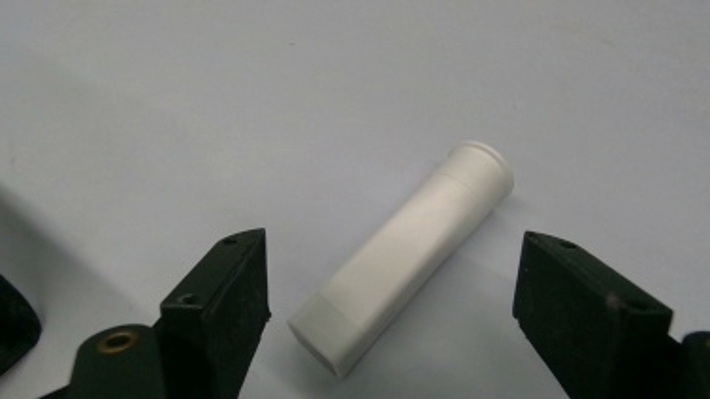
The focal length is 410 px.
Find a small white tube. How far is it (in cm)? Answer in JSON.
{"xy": [407, 251], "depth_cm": 12.5}
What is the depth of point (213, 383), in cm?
6.7
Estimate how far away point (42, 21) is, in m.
0.245
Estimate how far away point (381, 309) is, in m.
0.117
